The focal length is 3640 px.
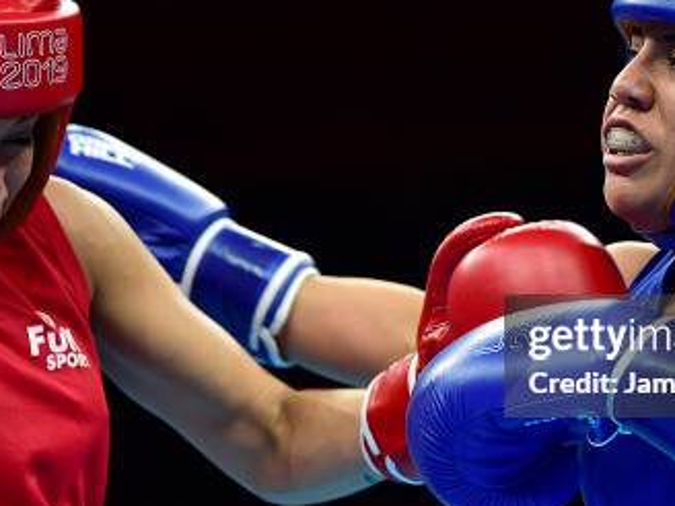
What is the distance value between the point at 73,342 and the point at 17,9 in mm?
435

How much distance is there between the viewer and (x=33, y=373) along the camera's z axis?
170 inches

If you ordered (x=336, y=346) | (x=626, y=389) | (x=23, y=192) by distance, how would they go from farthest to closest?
(x=336, y=346)
(x=23, y=192)
(x=626, y=389)

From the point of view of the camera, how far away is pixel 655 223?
414 cm

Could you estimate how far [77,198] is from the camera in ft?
15.6

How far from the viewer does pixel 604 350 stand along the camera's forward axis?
3.78 m

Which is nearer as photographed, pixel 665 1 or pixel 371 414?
pixel 665 1

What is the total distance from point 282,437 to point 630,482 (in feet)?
3.06

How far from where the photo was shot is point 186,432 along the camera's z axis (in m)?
5.05

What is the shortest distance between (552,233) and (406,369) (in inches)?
17.9

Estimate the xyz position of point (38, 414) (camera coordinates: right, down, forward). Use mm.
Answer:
(-352, 190, 4288)

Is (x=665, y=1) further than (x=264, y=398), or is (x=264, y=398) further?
(x=264, y=398)

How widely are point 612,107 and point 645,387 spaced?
58 cm

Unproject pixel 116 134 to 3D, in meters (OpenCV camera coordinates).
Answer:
(-0.56, -0.30, 9.26)

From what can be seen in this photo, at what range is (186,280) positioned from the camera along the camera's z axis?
563 cm

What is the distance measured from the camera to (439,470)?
4.10 meters

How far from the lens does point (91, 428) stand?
438 cm

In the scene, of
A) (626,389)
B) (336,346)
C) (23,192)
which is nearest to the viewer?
(626,389)

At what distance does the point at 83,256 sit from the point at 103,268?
1.7 inches

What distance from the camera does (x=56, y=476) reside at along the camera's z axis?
169 inches

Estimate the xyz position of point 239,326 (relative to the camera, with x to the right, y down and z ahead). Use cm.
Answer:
(-15, 11, 565)

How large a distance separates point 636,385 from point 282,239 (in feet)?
18.3

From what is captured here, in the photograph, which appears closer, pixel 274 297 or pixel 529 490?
pixel 529 490
